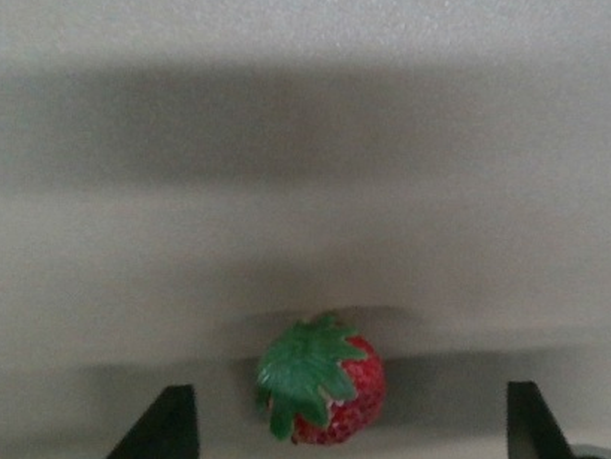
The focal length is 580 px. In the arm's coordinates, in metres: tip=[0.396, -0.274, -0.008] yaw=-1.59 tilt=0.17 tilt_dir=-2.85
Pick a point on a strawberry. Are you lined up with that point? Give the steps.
Strawberry: at (320, 380)
Going straight down, the gripper lands at: (354, 410)
Offset right in the image ≈ -0.008 m
Offset up in the image ≈ 0.020 m
Image right, in the arm's axes = (cos(yaw), sin(yaw)) = (cos(-1.59), sin(-1.59)) = (-0.019, -1.000)
Image up, in the arm's axes = (-sin(yaw), cos(yaw)) = (1.000, -0.019)
Move = offset right × image right + offset up × image up = -0.008 × (-0.019, -1.000) + 0.020 × (1.000, -0.019) = (0.020, 0.008) m
Goal = tip + move = (0.396, -0.274) + (0.020, 0.008) = (0.416, -0.266) m
Length of the move = √(0.020² + 0.008²) = 0.022 m
Lined up (within 0.02 m)? 0.022 ≥ 0.02, so no
